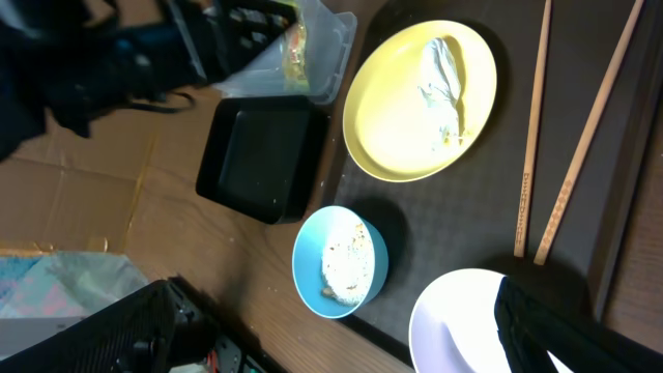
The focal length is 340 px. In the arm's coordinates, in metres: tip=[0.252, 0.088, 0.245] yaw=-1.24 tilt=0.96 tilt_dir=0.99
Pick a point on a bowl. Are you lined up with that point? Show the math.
Bowl: at (335, 221)
Where the gripper would land if lowered straight down: (531, 290)
Offset right in the picture: about -0.192 m
Offset up in the picture: about 0.075 m
Picture right, in the arm's axes = (cos(yaw), sin(yaw)) = (cos(-1.24), sin(-1.24)) = (0.325, -0.946)
Picture up, in the arm's axes = (-sin(yaw), cos(yaw)) = (0.946, 0.325)
Move = offset right * picture right + offset up * picture up = -0.192 * (0.325, -0.946) + 0.075 * (0.946, 0.325) = (0.009, 0.206) m
New position = tip + move = (0.252, 0.088) + (0.009, 0.206) = (0.261, 0.294) m
Length of the move = sqrt(0.009^2 + 0.206^2) = 0.206 m
Lined up (within 0.02 m)? 0.206 >= 0.02, so no
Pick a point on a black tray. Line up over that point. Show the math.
Black tray: at (442, 217)
Where the gripper would land if lowered straight down: (531, 290)
Offset right in the picture: about -0.070 m
Offset up in the picture: about 0.070 m
Picture right, in the arm's axes = (cos(yaw), sin(yaw)) = (cos(-1.24), sin(-1.24)) = (0.325, -0.946)
Picture up, in the arm's axes = (-sin(yaw), cos(yaw)) = (0.946, 0.325)
Move = offset right * picture right + offset up * picture up = -0.070 * (0.325, -0.946) + 0.070 * (0.946, 0.325) = (0.043, 0.089) m
New position = tip + move = (0.252, 0.088) + (0.043, 0.089) = (0.295, 0.177) m
Length of the move = sqrt(0.043^2 + 0.089^2) = 0.099 m
Lined up to begin with (within 0.02 m)? 0.099 >= 0.02, so no
